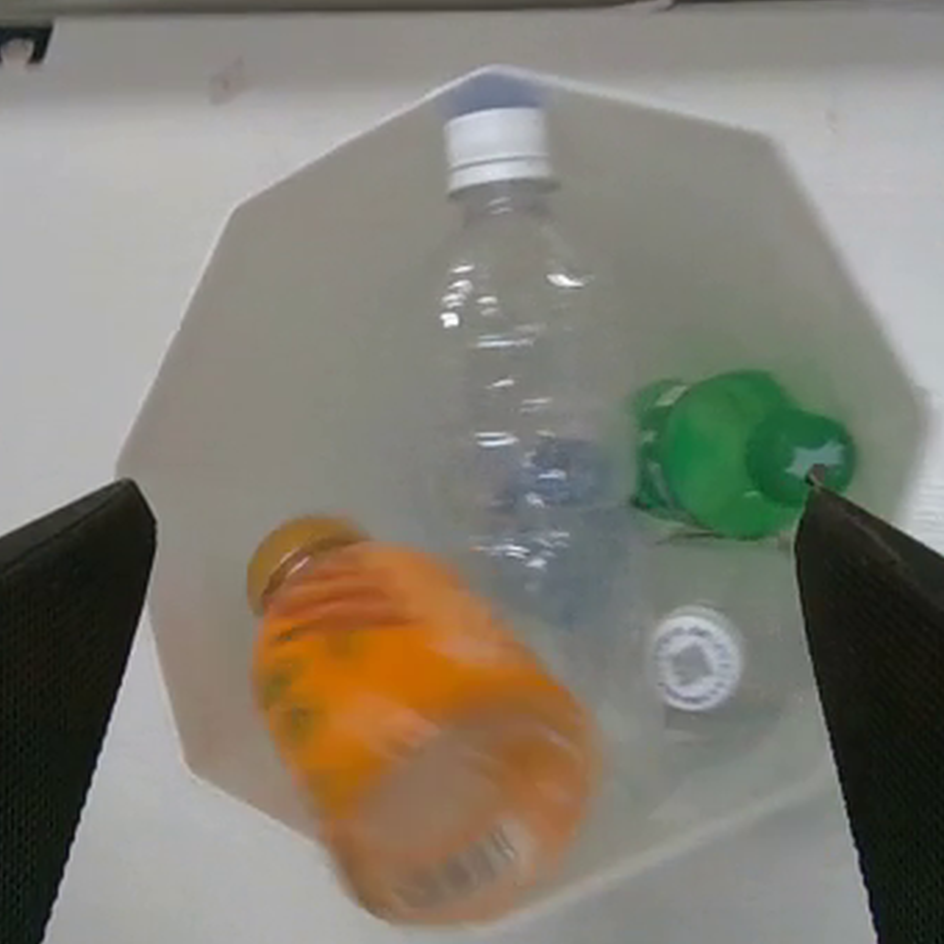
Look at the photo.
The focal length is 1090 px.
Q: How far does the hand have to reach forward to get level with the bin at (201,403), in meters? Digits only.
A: 0.118
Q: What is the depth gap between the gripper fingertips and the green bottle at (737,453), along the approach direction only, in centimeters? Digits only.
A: 13.4
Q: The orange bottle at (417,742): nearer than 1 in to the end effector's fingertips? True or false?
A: false
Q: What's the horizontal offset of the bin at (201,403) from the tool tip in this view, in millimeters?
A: 87 to the left
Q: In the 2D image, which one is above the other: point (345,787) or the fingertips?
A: the fingertips
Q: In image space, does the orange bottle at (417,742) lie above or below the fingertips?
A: below
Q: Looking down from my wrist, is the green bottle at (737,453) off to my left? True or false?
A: false
